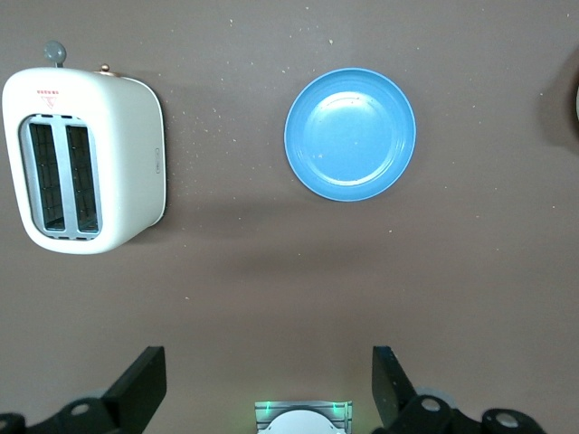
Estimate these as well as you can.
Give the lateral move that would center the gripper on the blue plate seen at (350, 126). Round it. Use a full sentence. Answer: The lateral shift required before the jaws line up with the blue plate seen at (350, 126) is 10 cm to the right.
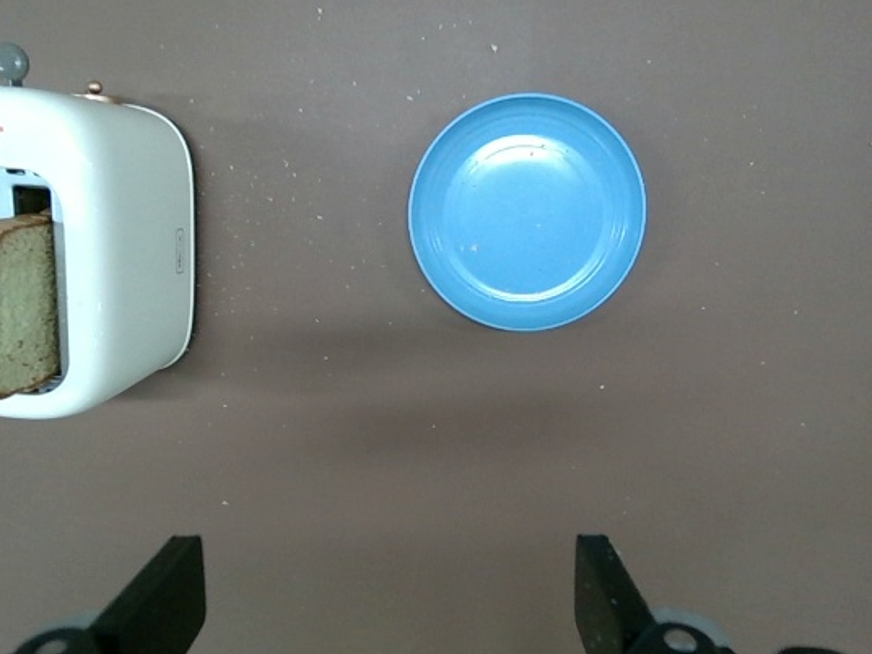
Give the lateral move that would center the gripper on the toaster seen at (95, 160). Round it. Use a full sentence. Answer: The lateral shift required before the jaws line up with the toaster seen at (95, 160) is 21 cm to the left.
